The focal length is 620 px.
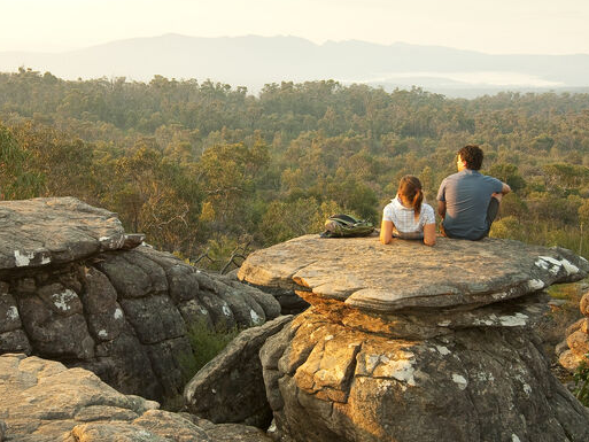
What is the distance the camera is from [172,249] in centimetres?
3267

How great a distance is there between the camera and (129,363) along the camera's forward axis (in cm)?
1169

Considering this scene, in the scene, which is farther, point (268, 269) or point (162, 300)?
point (162, 300)

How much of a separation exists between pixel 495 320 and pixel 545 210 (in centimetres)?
4140

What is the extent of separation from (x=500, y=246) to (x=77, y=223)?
25.2 feet

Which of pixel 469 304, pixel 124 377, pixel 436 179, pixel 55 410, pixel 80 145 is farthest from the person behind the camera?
pixel 436 179

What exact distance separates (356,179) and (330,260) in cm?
4515

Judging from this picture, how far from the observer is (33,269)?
10891 mm

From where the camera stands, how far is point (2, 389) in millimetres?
6500

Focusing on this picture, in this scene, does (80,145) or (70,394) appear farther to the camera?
(80,145)

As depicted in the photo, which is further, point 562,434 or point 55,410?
point 562,434

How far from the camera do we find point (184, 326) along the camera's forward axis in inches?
508

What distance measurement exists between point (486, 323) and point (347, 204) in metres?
37.6

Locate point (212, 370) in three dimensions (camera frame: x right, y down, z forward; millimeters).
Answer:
(-1357, 2425, 10156)

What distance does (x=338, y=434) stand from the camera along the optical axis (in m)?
8.26

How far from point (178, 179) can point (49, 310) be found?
2340 centimetres

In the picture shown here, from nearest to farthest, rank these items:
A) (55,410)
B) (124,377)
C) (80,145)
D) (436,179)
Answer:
1. (55,410)
2. (124,377)
3. (80,145)
4. (436,179)

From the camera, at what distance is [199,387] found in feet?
33.0

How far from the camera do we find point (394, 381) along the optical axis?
7732mm

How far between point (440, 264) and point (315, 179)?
175 feet

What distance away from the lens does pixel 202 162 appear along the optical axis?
126 ft

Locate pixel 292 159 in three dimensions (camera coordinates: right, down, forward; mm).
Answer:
(-408, -7201, 70661)

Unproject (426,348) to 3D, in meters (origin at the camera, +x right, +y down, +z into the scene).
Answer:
(1.62, 1.58, 7.94)
